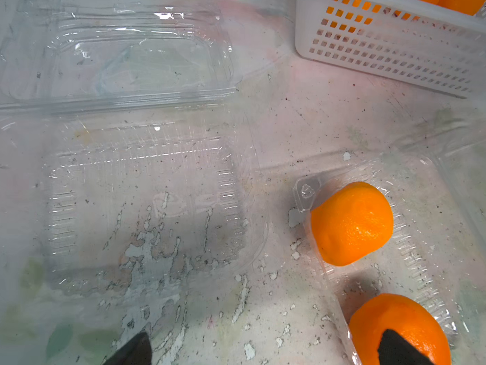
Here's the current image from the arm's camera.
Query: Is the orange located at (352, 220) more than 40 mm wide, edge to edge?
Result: yep
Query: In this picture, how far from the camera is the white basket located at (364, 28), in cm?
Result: 25.9 cm
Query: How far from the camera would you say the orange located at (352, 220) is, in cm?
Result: 18.6 cm
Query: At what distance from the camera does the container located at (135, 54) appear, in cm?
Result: 27.2 cm
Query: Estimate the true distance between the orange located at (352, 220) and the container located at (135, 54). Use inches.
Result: 11.6 in
